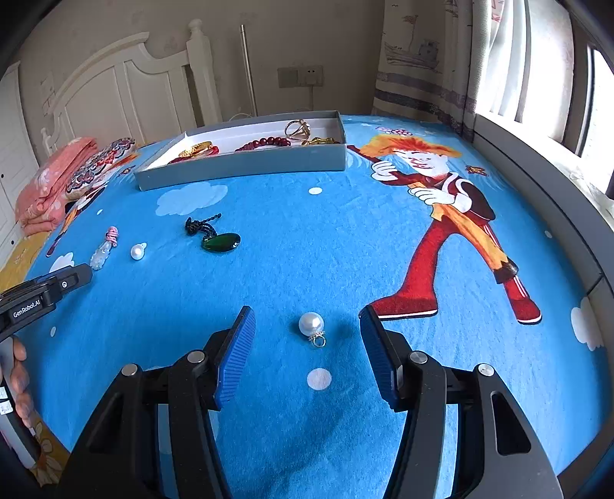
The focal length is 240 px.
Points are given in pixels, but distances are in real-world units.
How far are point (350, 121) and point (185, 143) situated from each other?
0.315 metres

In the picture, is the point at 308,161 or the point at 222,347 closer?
the point at 222,347

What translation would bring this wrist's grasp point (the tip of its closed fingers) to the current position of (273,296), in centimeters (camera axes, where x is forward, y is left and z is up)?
(2.0, 2.4, 0.9)

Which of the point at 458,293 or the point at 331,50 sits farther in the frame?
the point at 331,50

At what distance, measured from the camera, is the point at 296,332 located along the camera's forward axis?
0.431 feet

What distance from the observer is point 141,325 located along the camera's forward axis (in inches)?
5.33

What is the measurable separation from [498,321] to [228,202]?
256 mm

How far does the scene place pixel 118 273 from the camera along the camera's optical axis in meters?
0.171

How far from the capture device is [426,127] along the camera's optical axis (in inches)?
15.17

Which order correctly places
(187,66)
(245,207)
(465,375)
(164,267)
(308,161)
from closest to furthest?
(465,375), (164,267), (245,207), (308,161), (187,66)

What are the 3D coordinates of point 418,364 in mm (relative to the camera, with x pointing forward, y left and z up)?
(69, -38, -38)

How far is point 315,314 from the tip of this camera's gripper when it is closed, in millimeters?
5

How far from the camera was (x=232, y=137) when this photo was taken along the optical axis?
37.6cm

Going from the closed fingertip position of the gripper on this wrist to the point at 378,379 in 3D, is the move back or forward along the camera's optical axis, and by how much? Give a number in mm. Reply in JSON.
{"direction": "back", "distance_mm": 47}

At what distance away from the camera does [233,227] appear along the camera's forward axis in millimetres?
200

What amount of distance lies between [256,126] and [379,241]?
1.063ft

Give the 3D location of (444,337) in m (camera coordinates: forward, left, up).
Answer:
(0.118, -0.082, -0.050)

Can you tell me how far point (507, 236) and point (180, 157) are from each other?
1.336 ft

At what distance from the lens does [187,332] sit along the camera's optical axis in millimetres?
132

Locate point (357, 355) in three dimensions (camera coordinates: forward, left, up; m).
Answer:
(0.119, -0.027, -0.056)

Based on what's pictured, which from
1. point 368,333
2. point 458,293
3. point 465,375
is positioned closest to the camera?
point 465,375

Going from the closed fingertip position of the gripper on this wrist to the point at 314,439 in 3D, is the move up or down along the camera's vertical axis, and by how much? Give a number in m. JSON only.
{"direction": "down", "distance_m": 0.054}

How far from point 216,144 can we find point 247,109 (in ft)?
2.117

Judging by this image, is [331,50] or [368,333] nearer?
[368,333]

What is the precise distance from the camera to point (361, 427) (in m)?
0.091

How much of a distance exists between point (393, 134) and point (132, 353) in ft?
1.433

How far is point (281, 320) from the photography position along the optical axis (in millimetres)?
137
